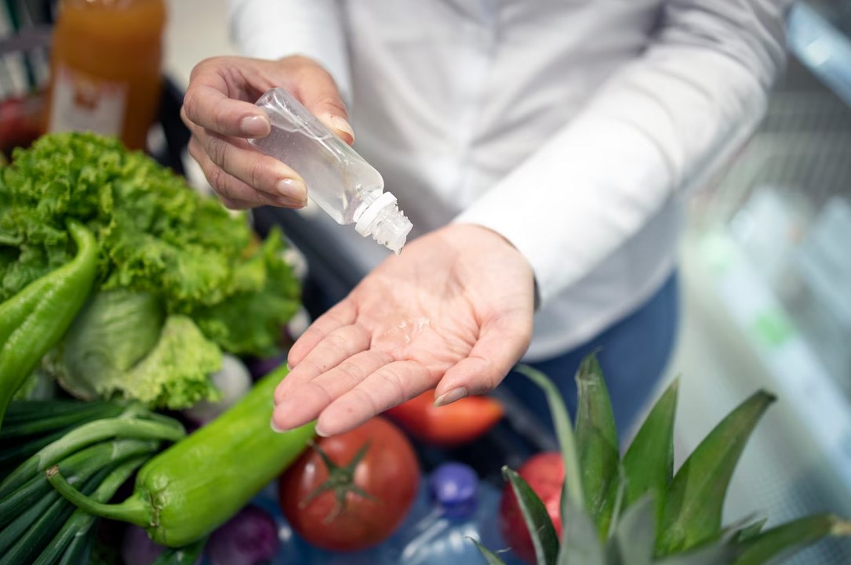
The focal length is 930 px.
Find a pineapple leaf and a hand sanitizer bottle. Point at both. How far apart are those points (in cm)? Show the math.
Pineapple leaf: pixel (596, 442), depth ≈ 46.6 cm
Hand sanitizer bottle: pixel (331, 172), depth ≈ 49.9 cm
Gap in the image plane ≈ 19.5 cm
Depth gap = 49.9 - 46.6 = 3.3 cm
Total distance = √(gap in the image plane² + depth gap²) = √(19.5² + 3.3²) = 19.8 cm
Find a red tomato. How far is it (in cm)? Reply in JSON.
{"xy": [351, 487], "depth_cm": 57.5}
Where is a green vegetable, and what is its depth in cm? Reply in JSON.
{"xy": [205, 471], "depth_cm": 53.2}
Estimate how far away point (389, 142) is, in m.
0.741
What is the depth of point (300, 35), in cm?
63.7
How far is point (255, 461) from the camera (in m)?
0.555
